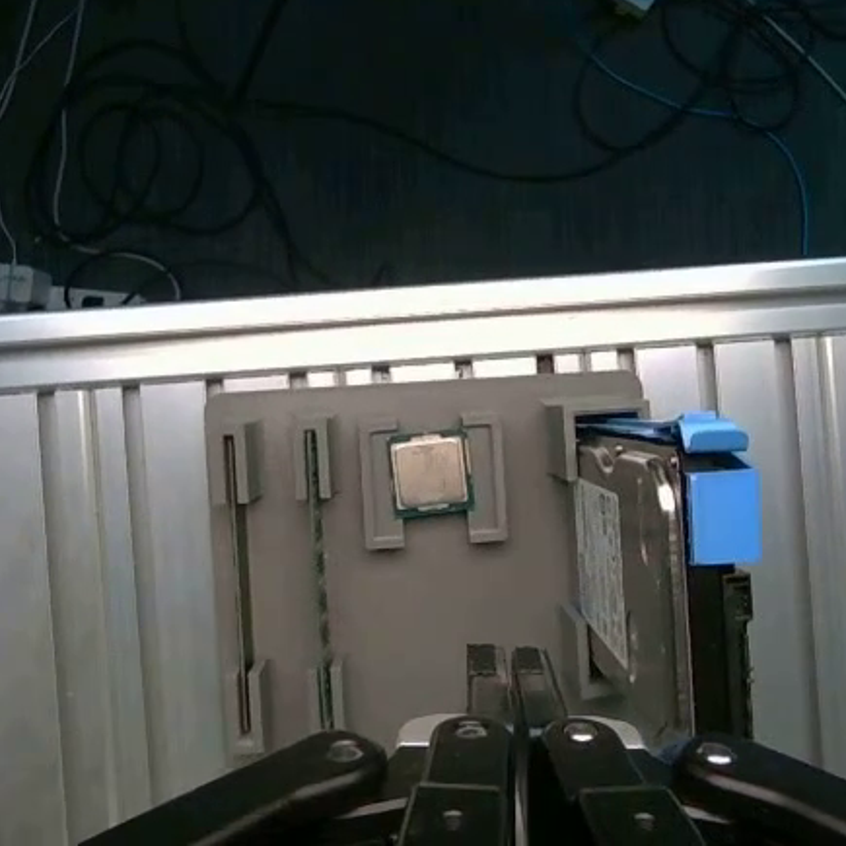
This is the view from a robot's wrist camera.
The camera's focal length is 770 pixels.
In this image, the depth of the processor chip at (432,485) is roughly 13.8 inches.
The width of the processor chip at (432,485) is 1.4 inches.
